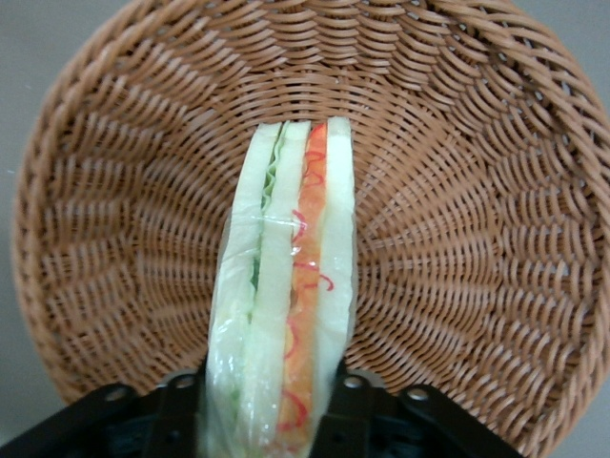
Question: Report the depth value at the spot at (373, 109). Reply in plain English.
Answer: I'd say 19.7 centimetres.

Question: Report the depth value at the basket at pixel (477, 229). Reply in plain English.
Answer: I'd say 20.4 centimetres.

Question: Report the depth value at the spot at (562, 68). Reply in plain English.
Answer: I'd say 14.7 centimetres.

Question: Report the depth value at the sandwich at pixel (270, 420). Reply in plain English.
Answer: I'd say 11.2 centimetres.

